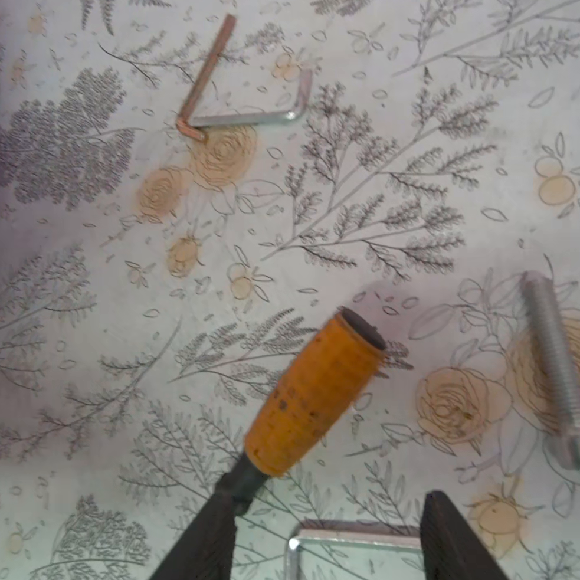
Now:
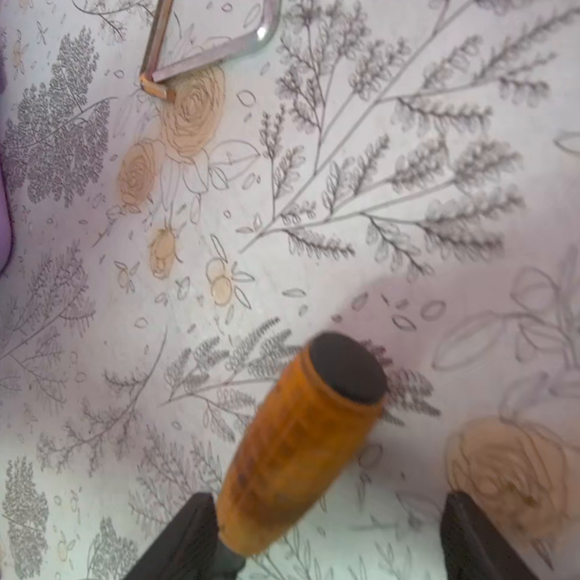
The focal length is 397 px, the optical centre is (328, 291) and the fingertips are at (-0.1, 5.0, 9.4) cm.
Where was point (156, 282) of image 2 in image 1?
[173, 280]
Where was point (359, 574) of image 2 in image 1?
[351, 488]
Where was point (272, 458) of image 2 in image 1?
[314, 385]
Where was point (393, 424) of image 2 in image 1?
[381, 377]
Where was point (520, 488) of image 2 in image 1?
[462, 408]
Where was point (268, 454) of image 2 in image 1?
[311, 382]
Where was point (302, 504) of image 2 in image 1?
[325, 426]
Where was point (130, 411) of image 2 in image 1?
[130, 391]
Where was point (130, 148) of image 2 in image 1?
[154, 171]
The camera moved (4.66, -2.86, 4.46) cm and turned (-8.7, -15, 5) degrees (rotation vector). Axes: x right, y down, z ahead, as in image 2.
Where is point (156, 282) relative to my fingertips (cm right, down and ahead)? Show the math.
Same point in image 1: (173, 280)
Lens distortion: small
Without the rotation = (173, 280) rotated by (8.7, 15, -5) degrees = (280, 230)
Disparity in x = 280 - 156 = 124 px
Pixels from centre = 280 - 328 = -48 px
Depth = (focal length * move right - pixels from centre * move ahead) / disparity = (397 * 4.66 - (-48) * 4.46) / 124 = (1850.02 - (-214.08)) / 124 = 2064.1 / 124 = 16.6 cm
Right of the camera = (x - centre x) * depth / focal length = (156 - 328) * 16.6 / 397 = -7.2 cm
Down from the camera = (y - centre y) * depth / focal length = (282 - 291) * 16.6 / 397 = -0.4 cm
From the fingertips = (right, down, depth) - fingertips = (-7.2, -0.4, 16.6) - (-0.1, 5.0, 9.4) = (-7.1, -5.4, 7.2) cm
Between the fingers? no
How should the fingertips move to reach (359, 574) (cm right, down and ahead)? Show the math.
Same point in image 1: (351, 488)
Lens distortion: small
Without the rotation = (351, 488) rotated by (8.7, 15, -5) degrees = (469, 419)
Disparity in y = 419 - 574 = -155 px
Pixels from centre = 419 - 291 = 128 px
Depth = (focal length * move down - pixels from centre * move ahead) / disparity = (397 * (-2.86) - 128 * 4.46) / (-155) = (-1135.42 - 570.88) / (-155) = -1706.3 / (-155) = 11.0 cm
Right of the camera ≈ 0.9 cm
Down from the camera ≈ 7.4 cm
From the fingertips = (right, down, depth) - fingertips = (0.9, 7.4, 11.0) - (-0.1, 5.0, 9.4) = (1.0, 2.4, 1.6) cm
Between the fingers? no
